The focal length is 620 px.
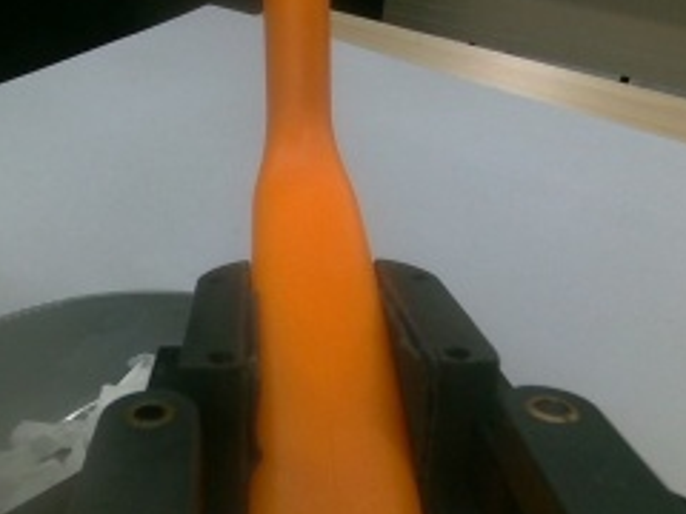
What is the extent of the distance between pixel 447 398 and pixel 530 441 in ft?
0.043

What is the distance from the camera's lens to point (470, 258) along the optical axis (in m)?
0.268

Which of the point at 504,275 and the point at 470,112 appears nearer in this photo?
the point at 504,275

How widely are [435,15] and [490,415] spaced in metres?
1.617

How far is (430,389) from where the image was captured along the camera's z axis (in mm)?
79

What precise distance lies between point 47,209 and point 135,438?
264mm

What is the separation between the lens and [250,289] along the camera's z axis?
10.5cm

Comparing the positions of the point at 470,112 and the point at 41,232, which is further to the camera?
the point at 470,112

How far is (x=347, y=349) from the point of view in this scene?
0.090m

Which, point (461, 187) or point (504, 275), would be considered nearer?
point (504, 275)

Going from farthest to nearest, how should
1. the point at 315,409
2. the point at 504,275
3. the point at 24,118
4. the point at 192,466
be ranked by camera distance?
the point at 24,118 > the point at 504,275 > the point at 315,409 > the point at 192,466

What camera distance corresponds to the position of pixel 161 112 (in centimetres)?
37.5

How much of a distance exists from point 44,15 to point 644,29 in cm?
111.7

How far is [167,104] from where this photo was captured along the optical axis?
38.2 cm

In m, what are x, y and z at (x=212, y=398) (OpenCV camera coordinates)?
(-0.016, 0.018, 0.075)

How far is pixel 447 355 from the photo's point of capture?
80 mm

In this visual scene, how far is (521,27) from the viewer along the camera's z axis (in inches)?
57.38

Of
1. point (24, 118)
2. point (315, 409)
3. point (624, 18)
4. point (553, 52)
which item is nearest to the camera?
point (315, 409)

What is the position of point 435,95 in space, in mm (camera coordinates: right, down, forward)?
(54, -97, 390)

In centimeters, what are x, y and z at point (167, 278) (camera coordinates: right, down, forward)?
(-7.4, 0.9, 25.4)

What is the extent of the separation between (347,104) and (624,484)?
33.9cm

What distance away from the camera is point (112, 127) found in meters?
0.360

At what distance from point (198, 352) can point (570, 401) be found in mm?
45
